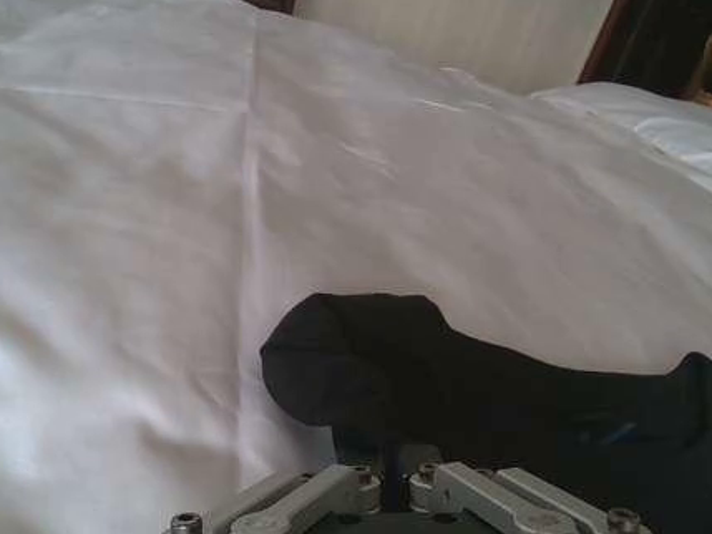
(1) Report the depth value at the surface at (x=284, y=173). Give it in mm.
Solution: about 441 mm
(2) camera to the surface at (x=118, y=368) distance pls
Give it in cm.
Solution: about 22.3 cm
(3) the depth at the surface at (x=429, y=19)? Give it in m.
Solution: about 3.220 m
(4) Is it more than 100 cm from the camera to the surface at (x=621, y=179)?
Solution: nope
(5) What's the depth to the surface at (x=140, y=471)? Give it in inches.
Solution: about 7.6 in
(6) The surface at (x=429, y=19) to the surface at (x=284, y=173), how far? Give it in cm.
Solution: about 302.5 cm
